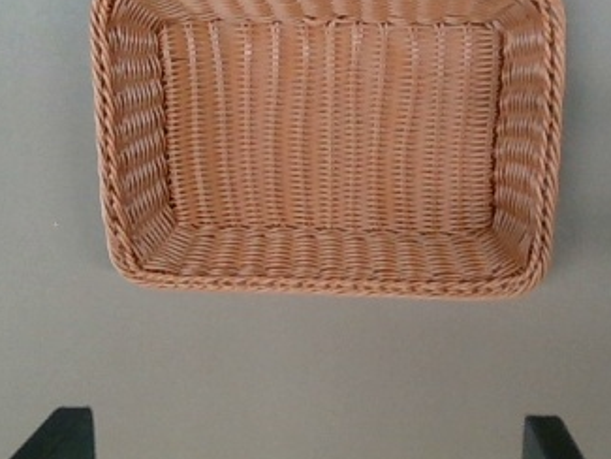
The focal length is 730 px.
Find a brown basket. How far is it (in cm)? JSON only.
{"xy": [318, 128], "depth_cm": 60.1}
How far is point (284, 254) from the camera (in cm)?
59.8
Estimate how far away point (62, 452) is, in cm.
13.6
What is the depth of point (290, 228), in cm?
62.3
